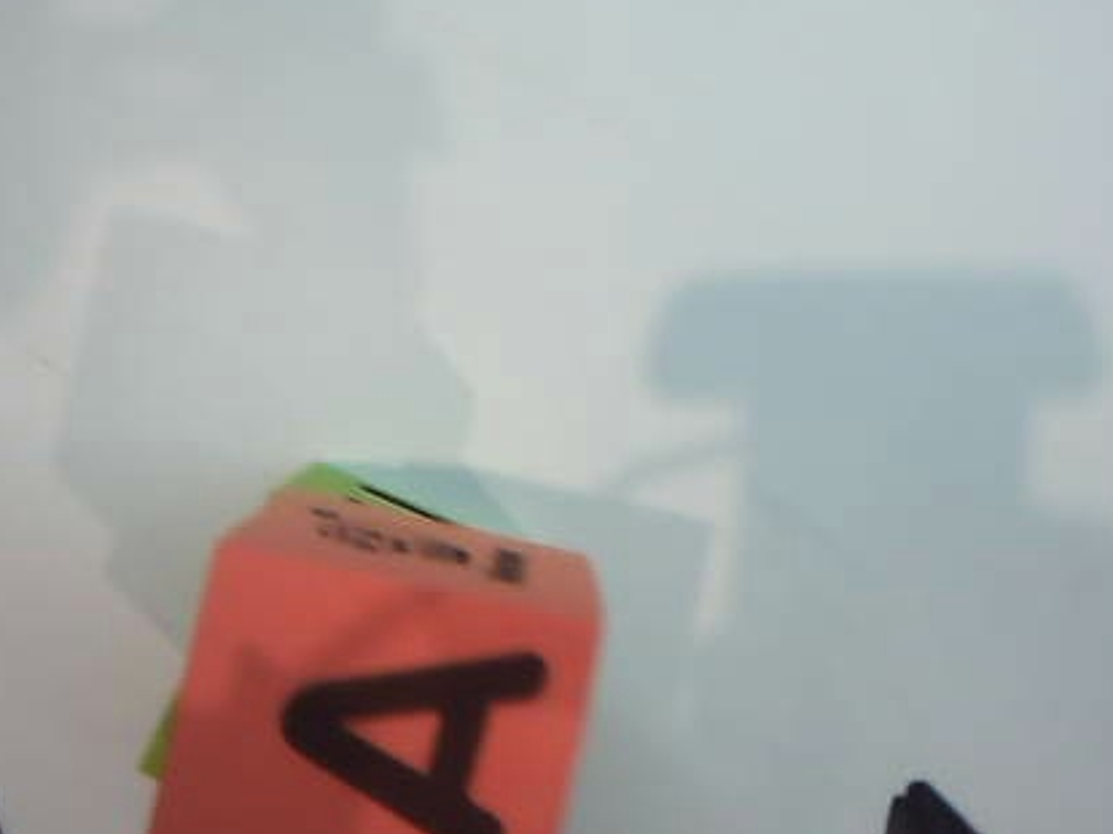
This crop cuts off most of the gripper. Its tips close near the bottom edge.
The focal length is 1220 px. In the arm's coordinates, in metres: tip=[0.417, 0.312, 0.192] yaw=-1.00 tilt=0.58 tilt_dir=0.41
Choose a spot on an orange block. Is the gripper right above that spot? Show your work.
Orange block: pixel (385, 703)
Spot straight below the gripper: (444, 668)
Error right in the picture ≈ -0.006 m
Error up in the picture ≈ -0.004 m
Picture right, in the arm's axes = (cos(yaw), sin(yaw)) = (cos(-1.00), sin(-1.00)) = (0.540, -0.841)
Picture up, in the arm's axes = (-sin(yaw), cos(yaw)) = (0.841, 0.540)
Move = error right × picture right + error up × picture up = -0.006 × (0.540, -0.841) + (-0.004) × (0.841, 0.540) = (-0.007, 0.003) m
Goal = tip + move = (0.417, 0.312) + (-0.007, 0.003) = (0.410, 0.315) m
Distance to move = √((-0.007)² + 0.003²) = 0.008 m
Lined up (within 0.02 m)? 0.008 < 0.02, so yes
